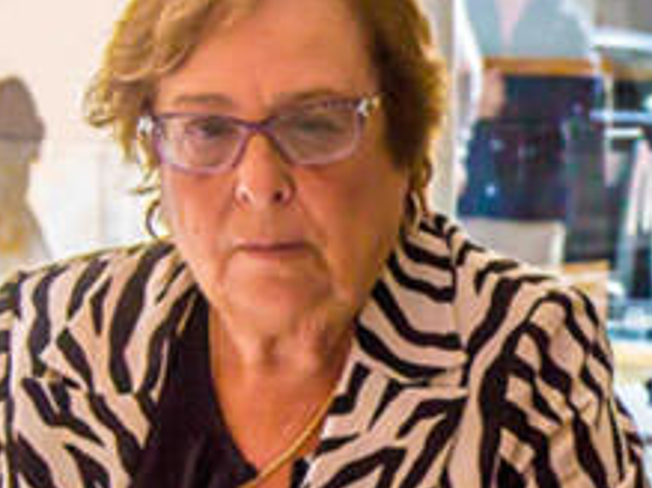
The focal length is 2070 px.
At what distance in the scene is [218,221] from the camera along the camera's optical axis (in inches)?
90.6

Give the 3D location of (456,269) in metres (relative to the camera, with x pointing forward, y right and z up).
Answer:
(2.36, 0.15, -0.03)

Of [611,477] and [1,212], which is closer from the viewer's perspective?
[611,477]

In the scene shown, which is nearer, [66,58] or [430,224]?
[430,224]

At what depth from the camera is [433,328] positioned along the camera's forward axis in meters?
2.29

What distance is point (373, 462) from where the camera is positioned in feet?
7.27

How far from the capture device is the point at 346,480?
2208 mm

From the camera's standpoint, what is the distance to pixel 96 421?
2.35 meters

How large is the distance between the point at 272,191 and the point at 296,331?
169 mm

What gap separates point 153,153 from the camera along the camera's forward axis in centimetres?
238

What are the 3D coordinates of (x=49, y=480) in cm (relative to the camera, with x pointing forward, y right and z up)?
(233, -30, -26)

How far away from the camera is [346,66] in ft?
7.73

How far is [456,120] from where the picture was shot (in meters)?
6.36

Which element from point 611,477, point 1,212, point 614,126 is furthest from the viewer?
point 1,212

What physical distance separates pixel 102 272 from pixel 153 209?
0.10 meters

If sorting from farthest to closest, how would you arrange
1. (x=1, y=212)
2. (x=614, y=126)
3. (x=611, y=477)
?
(x=1, y=212) → (x=614, y=126) → (x=611, y=477)

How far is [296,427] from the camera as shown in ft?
7.67

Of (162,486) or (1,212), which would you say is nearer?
(162,486)

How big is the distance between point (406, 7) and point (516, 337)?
437 millimetres

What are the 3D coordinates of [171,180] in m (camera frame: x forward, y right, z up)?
(2.33, -0.17, 0.07)

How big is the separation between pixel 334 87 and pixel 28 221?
4.78 metres

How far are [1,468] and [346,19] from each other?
0.63 meters

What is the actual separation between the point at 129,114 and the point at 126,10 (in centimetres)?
13
